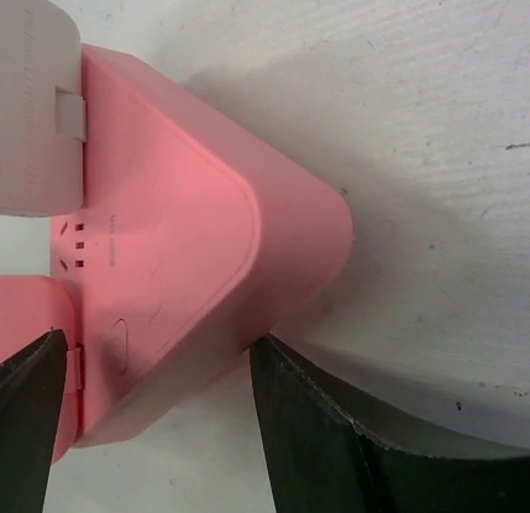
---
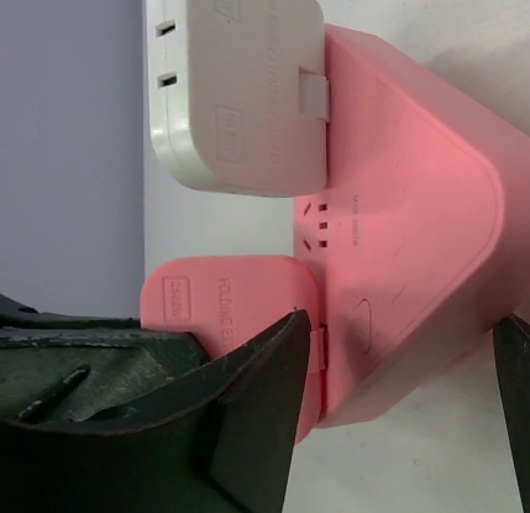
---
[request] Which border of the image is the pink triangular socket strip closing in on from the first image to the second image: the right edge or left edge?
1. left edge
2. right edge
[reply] 2.
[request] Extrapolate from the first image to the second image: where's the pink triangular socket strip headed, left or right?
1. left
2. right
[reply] 2.
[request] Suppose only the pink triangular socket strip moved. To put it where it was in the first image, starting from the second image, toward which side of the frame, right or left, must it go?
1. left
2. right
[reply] 1.
